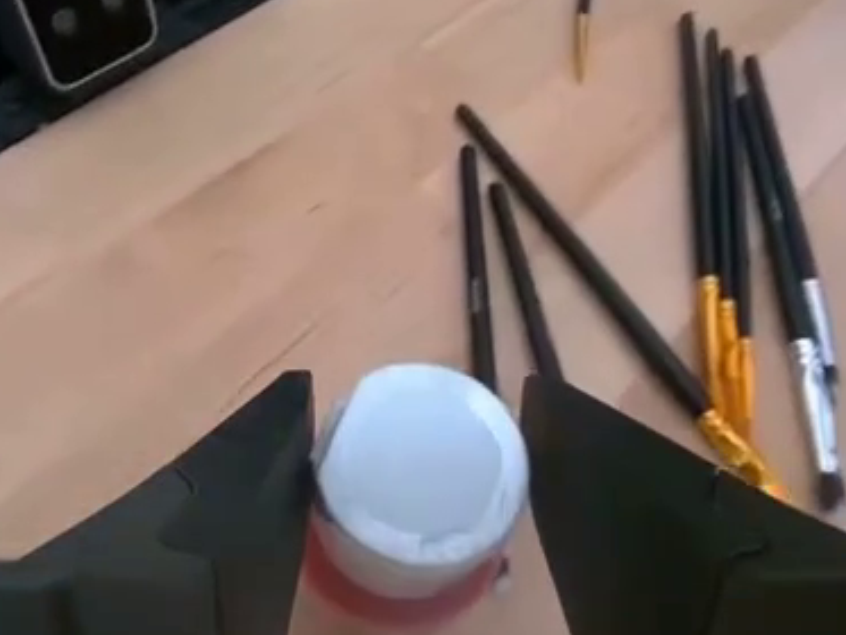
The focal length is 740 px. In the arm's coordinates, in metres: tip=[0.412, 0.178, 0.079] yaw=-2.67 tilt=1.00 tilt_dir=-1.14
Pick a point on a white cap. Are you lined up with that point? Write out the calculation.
White cap: at (423, 447)
Where the gripper would land if it went straight down: (429, 443)
Error right in the picture ≈ -0.004 m
Error up in the picture ≈ -0.008 m
Picture right, in the arm's axes = (cos(yaw), sin(yaw)) = (cos(-2.67), sin(-2.67)) = (-0.891, -0.454)
Picture up, in the arm's axes = (-sin(yaw), cos(yaw)) = (0.454, -0.891)
Move = error right × picture right + error up × picture up = -0.004 × (-0.891, -0.454) + (-0.008) × (0.454, -0.891) = (0.000, 0.009) m
Goal = tip + move = (0.412, 0.178) + (0.000, 0.009) = (0.412, 0.187) m
Distance to move = √(0.000² + 0.009²) = 0.009 m
Lined up (within 0.02 m)? 0.009 < 0.02, so yes
